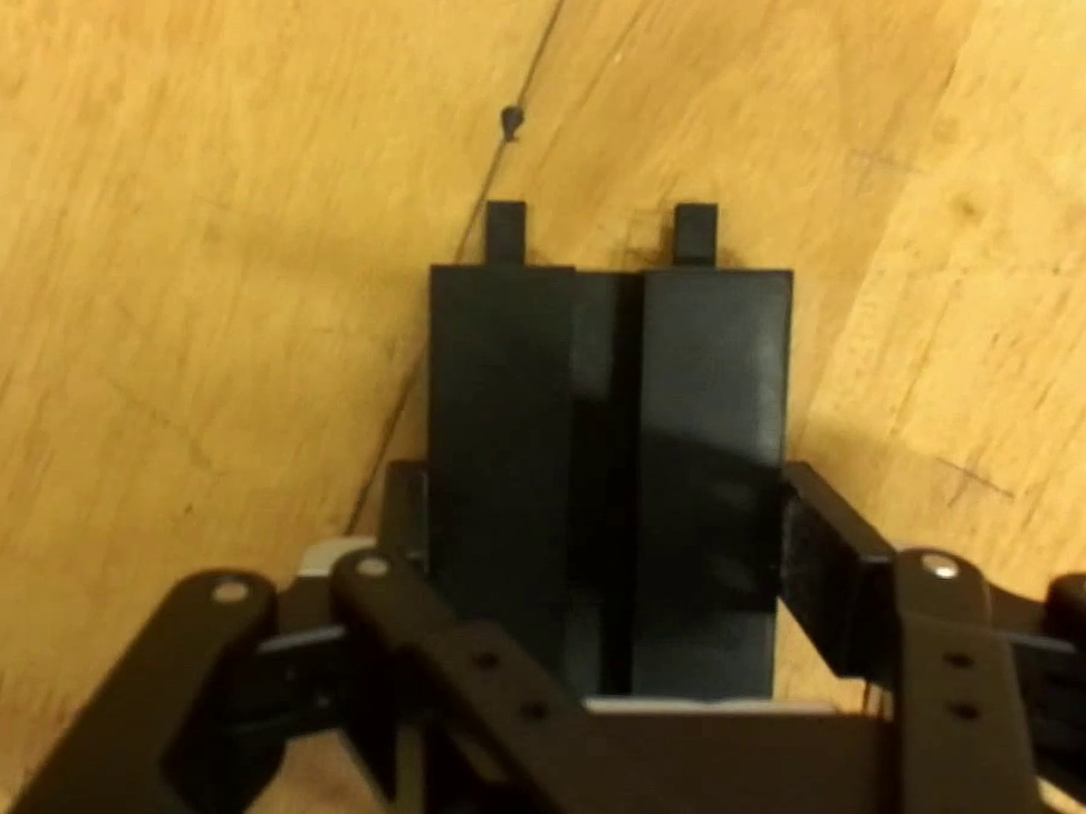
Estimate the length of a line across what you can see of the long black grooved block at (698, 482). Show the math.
Real size ≈ 2.5 cm
Endpoints: (639, 480), (778, 486)
Size in pixels = √((778 − 639)² + (486 − 480)²) = 139 px
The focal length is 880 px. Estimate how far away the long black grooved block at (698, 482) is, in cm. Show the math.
Depth = focal length × real size / size in pixels = 880 × 2.5 / 139 = 15.8 cm
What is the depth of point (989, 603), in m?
0.113
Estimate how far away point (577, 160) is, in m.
0.168
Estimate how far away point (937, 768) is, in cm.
7.6
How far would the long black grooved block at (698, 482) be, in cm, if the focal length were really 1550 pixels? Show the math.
Depth = focal length × real size / size in pixels = 1550 × 2.5 / 139 = 27.9 cm
